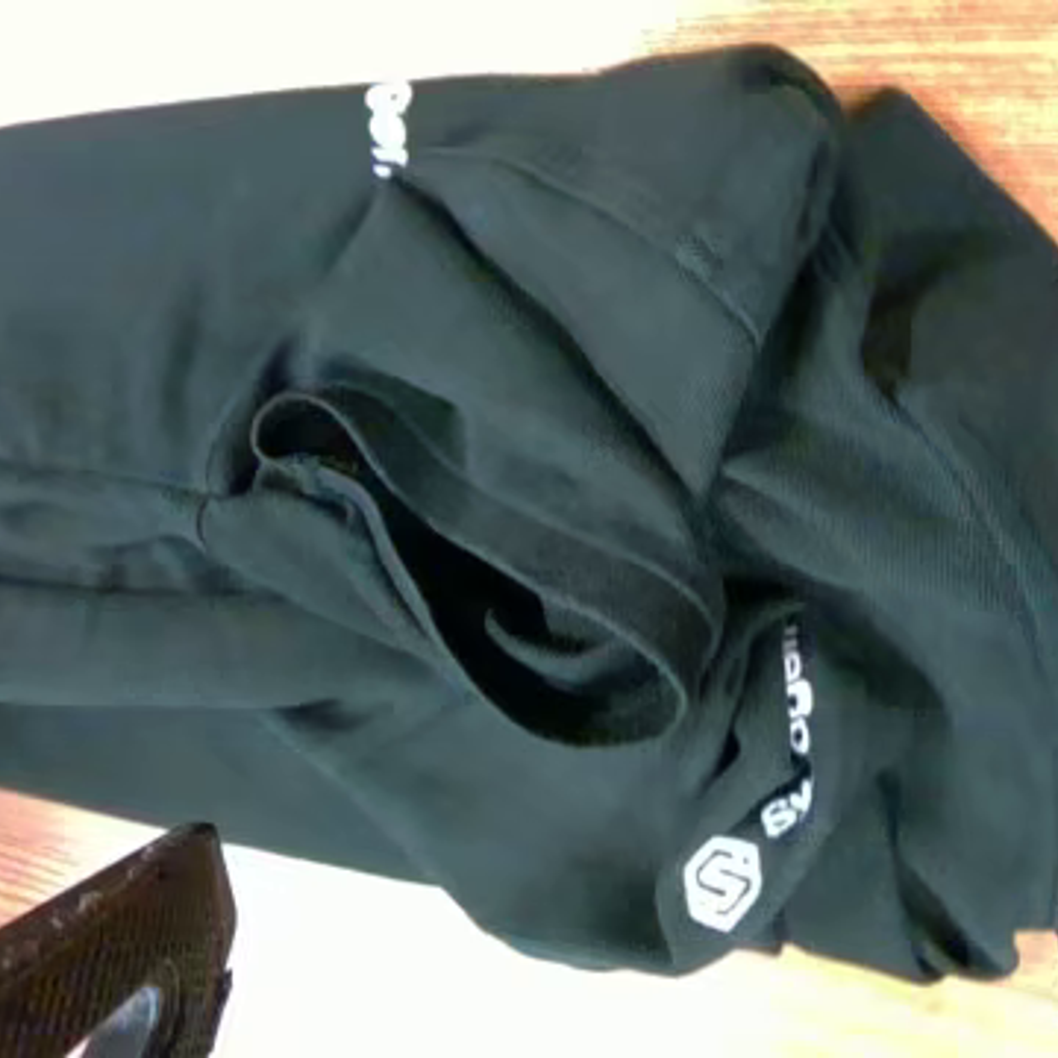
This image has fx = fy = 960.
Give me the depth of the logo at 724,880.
19.0 cm.
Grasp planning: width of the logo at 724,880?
1.6 cm.
